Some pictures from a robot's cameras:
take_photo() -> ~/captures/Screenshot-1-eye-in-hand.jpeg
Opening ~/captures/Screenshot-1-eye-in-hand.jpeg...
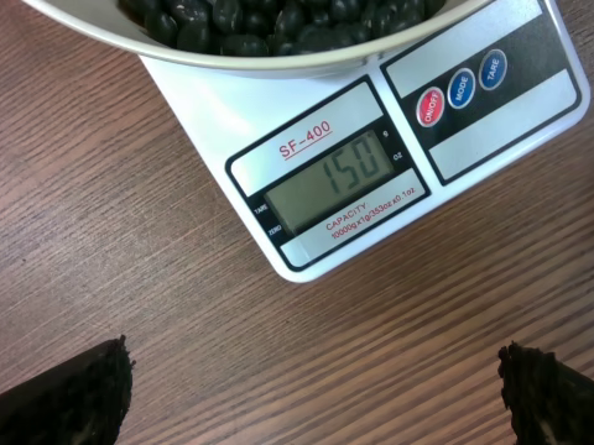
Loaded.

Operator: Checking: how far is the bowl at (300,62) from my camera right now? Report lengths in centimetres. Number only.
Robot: 8
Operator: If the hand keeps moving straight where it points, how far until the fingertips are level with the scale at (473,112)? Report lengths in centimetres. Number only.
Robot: 10
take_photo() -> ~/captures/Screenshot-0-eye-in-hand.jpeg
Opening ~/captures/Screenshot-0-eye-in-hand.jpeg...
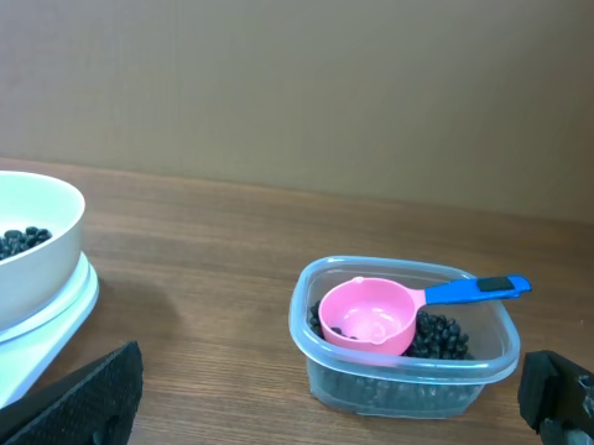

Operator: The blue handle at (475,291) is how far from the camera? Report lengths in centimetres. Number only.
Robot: 30
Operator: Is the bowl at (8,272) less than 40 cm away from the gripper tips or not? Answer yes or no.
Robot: yes
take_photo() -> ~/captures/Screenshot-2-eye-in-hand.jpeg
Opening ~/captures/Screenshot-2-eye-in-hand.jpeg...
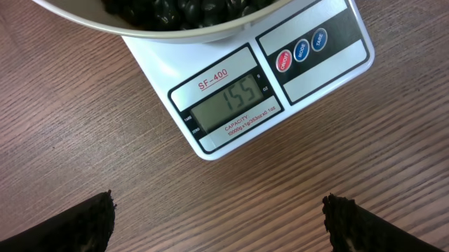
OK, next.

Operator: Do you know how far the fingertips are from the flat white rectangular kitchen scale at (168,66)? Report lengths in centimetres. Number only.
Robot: 11
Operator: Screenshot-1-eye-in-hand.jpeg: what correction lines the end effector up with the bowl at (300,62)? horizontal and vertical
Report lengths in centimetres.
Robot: left by 0 / up by 7
